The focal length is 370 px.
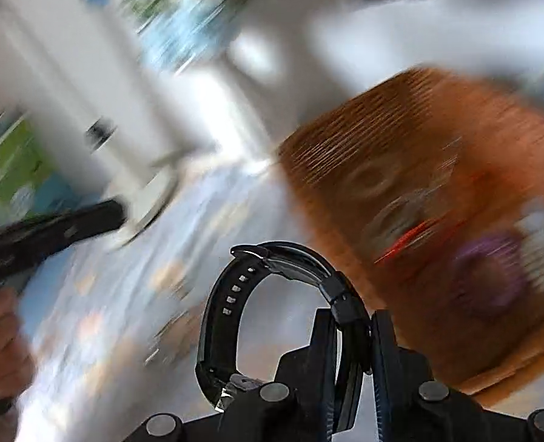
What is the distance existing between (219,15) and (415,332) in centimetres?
31.0

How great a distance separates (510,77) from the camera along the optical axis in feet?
1.10

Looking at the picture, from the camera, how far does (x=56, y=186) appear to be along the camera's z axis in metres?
0.77

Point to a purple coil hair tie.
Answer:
[487,276]

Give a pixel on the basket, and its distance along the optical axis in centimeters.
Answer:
(330,159), 35.4 centimeters

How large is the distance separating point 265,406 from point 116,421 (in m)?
0.33

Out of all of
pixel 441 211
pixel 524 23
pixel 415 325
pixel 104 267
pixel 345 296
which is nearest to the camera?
pixel 345 296

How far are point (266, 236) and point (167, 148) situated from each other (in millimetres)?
342

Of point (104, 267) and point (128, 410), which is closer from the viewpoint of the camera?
point (128, 410)

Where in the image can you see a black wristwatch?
(258,299)

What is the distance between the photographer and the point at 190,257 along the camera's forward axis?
42.0cm

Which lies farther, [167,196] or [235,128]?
[167,196]

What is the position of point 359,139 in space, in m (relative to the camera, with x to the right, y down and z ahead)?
(0.084, -0.080, 0.351)

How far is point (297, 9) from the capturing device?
39.1 cm

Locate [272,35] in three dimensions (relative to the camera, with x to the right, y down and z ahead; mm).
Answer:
(-8, -229, 425)

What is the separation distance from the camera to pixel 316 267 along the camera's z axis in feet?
0.42

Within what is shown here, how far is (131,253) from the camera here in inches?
19.69

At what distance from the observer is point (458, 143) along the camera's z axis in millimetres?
311

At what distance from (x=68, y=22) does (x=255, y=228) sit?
0.46 metres

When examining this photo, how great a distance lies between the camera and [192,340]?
1.098ft
